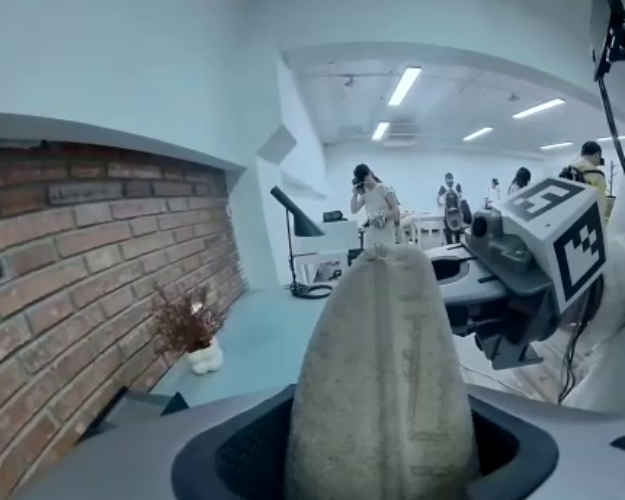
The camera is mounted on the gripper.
Of the surface at x=247, y=321 and the surface at x=494, y=153, is the latter farther from the camera?
a) Yes
b) No
a
which of the surface at x=547, y=287 and the surface at x=237, y=211 does the camera see from farther away
a) the surface at x=547, y=287
b) the surface at x=237, y=211
b
What is the true 3D distance from the surface at x=494, y=153 to the surface at x=339, y=125?
a) 12 feet
b) 25 feet
c) 6 feet
a
How far is the surface at x=391, y=157 from me, looking through this camera?
a) 2 feet
b) 4 feet
c) 15 feet
d) 8 feet
c
what is distance between the surface at x=237, y=211 and the surface at x=247, y=321
a) 2 feet
b) 3 feet
a
For this image, determine the depth of the surface at x=339, y=125.
a) 14 feet
b) 26 feet
c) 46 feet
d) 8 feet
a
Looking at this photo, what's the depth of the surface at x=505, y=101?
a) 8 feet
b) 4 feet
a
How much is the distance from the surface at x=547, y=287 to the surface at x=505, y=101?
a) 8 feet
b) 16 feet
c) 4 feet
b
